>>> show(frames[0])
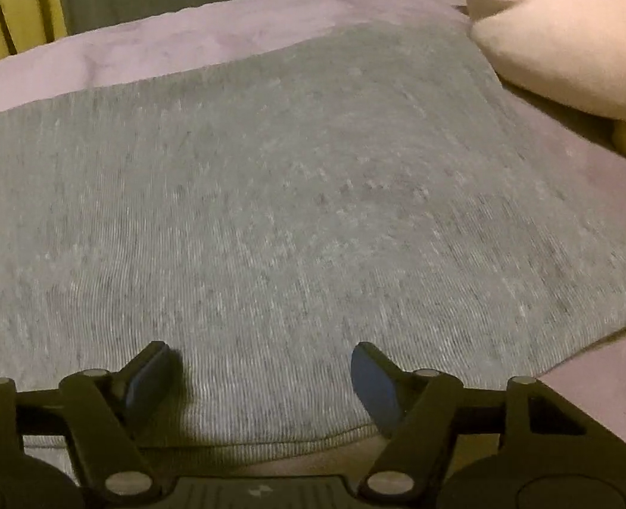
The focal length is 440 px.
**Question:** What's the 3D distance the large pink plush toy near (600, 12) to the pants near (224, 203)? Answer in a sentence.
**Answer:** The distance separating the large pink plush toy near (600, 12) and the pants near (224, 203) is roughly 27.6 cm.

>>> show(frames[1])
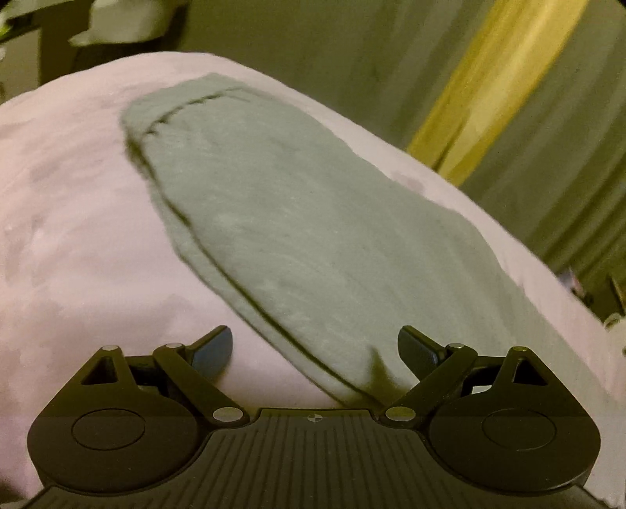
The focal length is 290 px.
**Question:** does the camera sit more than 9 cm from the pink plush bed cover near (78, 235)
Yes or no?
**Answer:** Yes.

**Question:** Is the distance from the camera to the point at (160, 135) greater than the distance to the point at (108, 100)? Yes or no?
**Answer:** No.

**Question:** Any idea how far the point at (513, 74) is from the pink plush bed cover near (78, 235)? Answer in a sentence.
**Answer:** A straight line from the point at (513, 74) to the pink plush bed cover near (78, 235) would be 120.9 cm long.

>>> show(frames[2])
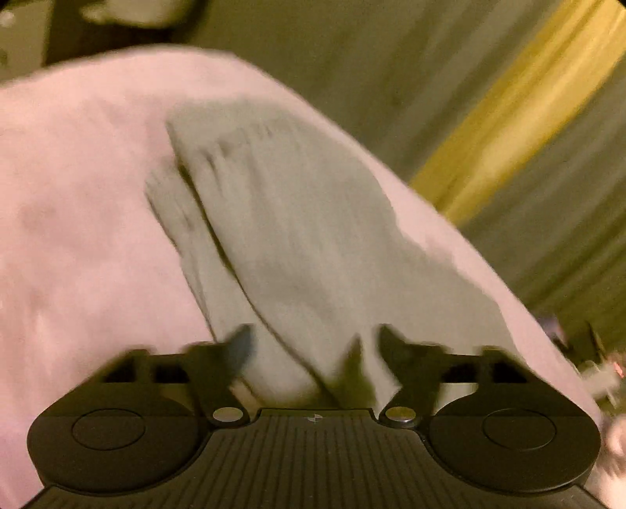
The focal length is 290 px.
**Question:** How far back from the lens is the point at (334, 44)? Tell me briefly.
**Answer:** The depth at the point at (334, 44) is 83.5 cm.

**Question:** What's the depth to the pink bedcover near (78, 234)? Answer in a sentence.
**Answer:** As far as I can tell, the pink bedcover near (78, 234) is 15.6 cm from the camera.

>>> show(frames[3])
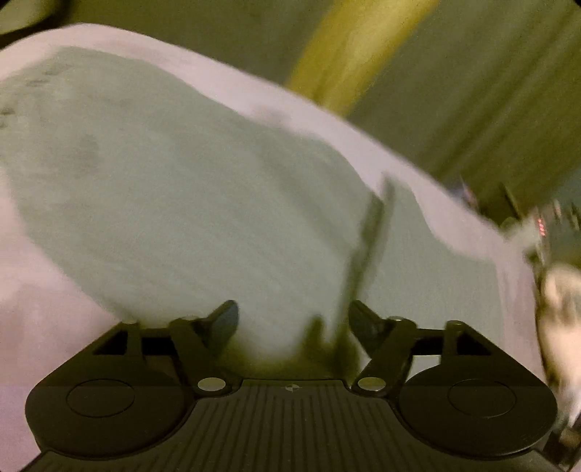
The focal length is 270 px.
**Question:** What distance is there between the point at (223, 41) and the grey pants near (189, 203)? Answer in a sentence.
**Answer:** The distance from the point at (223, 41) to the grey pants near (189, 203) is 94.9 cm.

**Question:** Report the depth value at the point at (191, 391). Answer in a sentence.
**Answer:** The camera is separated from the point at (191, 391) by 6.0 cm.

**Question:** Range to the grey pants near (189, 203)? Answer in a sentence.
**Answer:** The grey pants near (189, 203) are at a depth of 19.5 cm.

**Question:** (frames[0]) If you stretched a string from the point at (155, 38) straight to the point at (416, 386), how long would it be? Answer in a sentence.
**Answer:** The Euclidean distance from the point at (155, 38) to the point at (416, 386) measures 41.1 cm.

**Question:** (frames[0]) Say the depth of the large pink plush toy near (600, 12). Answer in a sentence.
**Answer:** The camera sees the large pink plush toy near (600, 12) at a depth of 21.9 cm.

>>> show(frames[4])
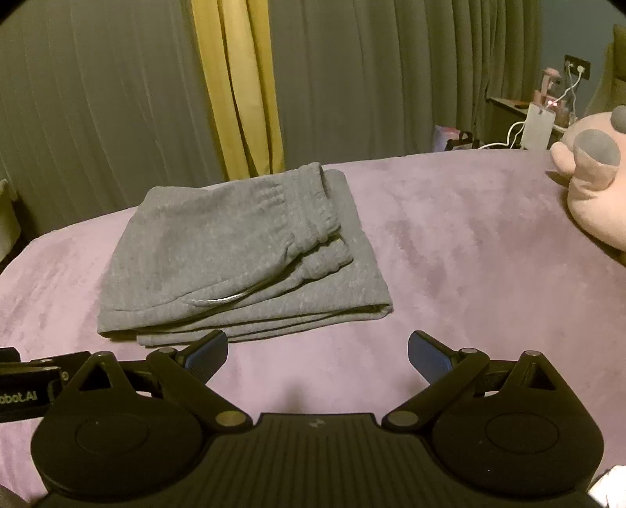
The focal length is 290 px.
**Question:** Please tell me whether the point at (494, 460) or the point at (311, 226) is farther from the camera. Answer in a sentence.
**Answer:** Of the point at (494, 460) and the point at (311, 226), the more remote from the camera is the point at (311, 226).

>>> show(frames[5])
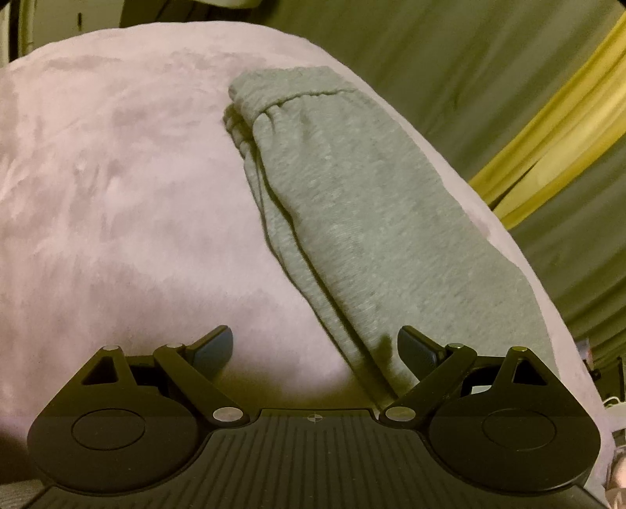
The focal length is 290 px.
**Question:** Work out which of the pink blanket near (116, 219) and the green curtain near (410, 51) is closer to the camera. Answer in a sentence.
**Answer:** Of the green curtain near (410, 51) and the pink blanket near (116, 219), the one nearer the lens is the pink blanket.

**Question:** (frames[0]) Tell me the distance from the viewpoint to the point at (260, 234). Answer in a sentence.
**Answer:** The distance between the lens and the point at (260, 234) is 19.3 cm.

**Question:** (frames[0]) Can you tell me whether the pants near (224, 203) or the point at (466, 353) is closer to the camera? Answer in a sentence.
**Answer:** Of the pants near (224, 203) and the point at (466, 353), the camera is closer to the point at (466, 353).

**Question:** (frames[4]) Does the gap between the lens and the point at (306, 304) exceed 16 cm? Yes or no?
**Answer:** Yes.

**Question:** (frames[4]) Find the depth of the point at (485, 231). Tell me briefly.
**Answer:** The point at (485, 231) sits 35.5 cm from the camera.

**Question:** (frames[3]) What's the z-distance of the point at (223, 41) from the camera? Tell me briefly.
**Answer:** The depth at the point at (223, 41) is 79.3 cm.

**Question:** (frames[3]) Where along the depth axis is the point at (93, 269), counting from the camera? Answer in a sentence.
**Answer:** Measured from the camera, the point at (93, 269) is 13.6 cm away.

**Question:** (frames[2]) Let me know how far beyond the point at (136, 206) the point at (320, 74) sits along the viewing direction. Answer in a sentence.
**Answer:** Relative to the point at (136, 206), the point at (320, 74) is further back by 72.3 cm.

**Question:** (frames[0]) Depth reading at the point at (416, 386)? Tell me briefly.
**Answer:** The depth of the point at (416, 386) is 9.7 cm.

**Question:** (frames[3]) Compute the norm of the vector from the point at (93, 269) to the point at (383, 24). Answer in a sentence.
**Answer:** The direct distance between the point at (93, 269) and the point at (383, 24) works out to 109.3 cm.

